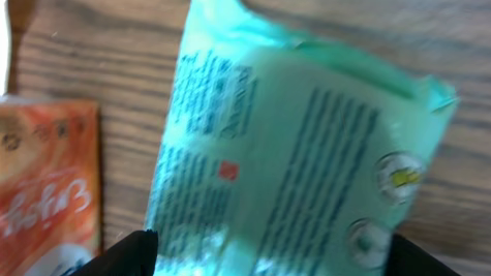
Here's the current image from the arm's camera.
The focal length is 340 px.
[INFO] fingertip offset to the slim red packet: 7 centimetres to the left, 1 centimetre up and 1 centimetre forward
